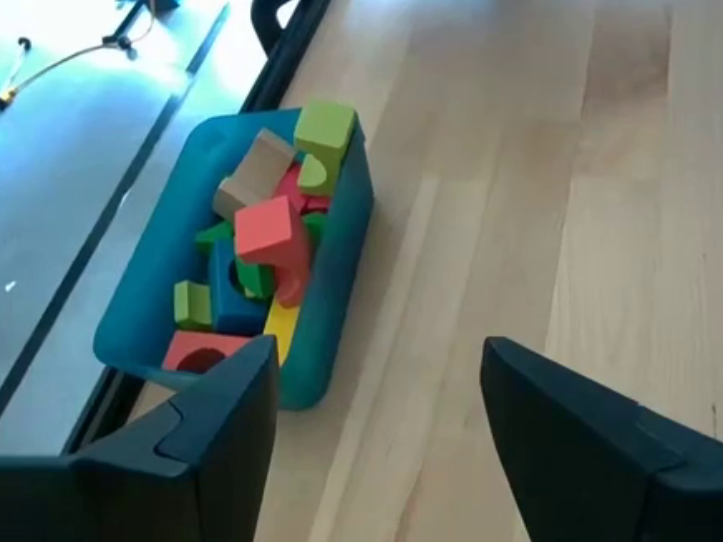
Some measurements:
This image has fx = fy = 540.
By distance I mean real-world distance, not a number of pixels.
The estimated distance from point <231, 236> to point <473, 133> is 18.3 cm.
Between point <660, 257> and point <231, 236>, the object deeper in the scene is point <231, 236>.
Of point <692, 395> and point <473, 133>, the camera is farther from point <473, 133>.
The camera is separated from point <422, 106> by 41.2 cm.
By my estimate, point <310, 55> is 48.7 cm from the camera.
